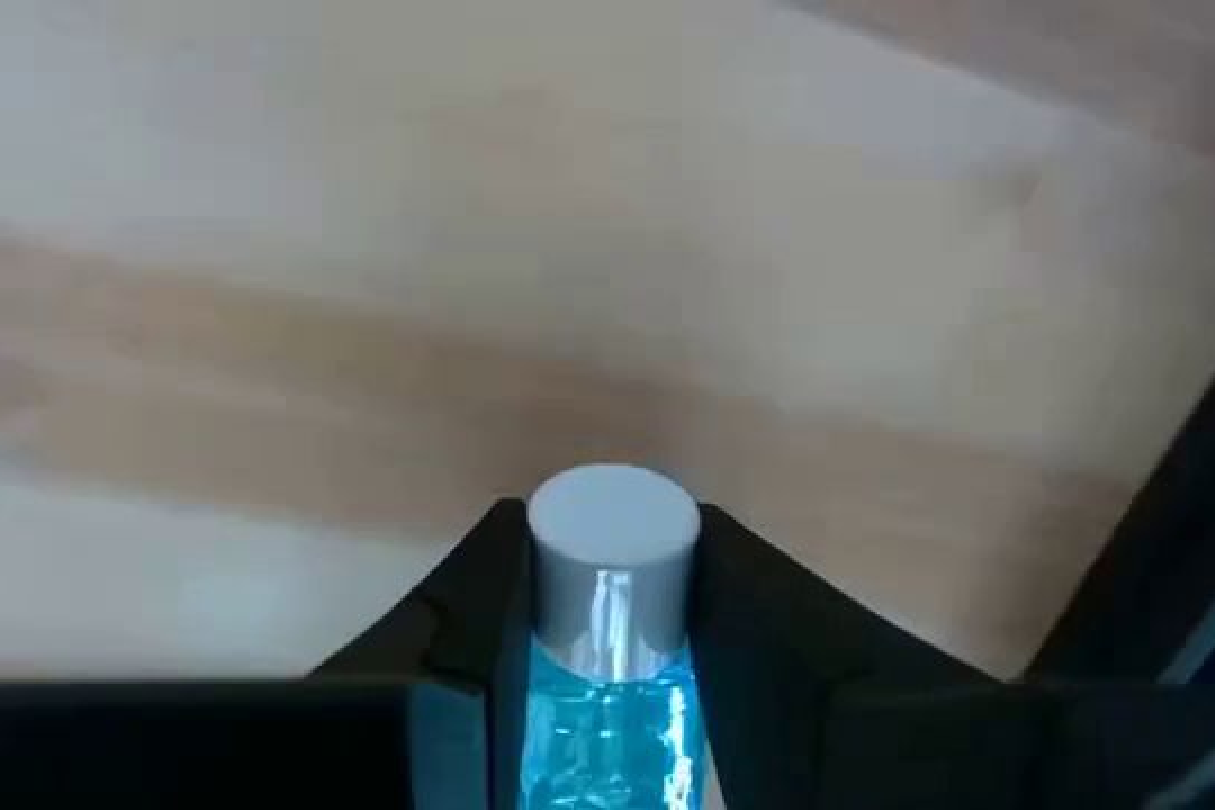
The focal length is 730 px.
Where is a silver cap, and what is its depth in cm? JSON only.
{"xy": [615, 520], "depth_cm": 9.2}
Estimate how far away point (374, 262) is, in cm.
10.0
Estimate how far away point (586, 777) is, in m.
0.103
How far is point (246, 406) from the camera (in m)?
0.106
